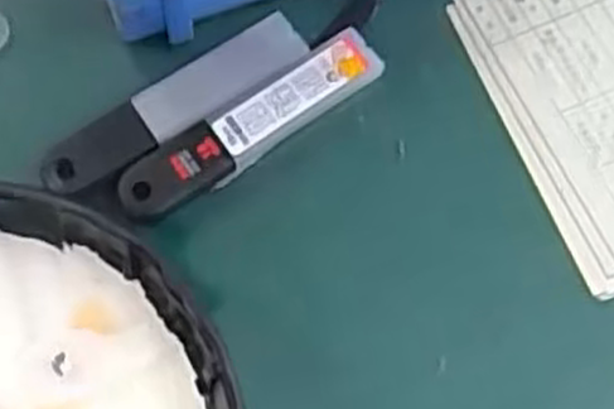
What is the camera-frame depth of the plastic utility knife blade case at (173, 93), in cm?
43.1
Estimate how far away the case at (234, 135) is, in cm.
42.6
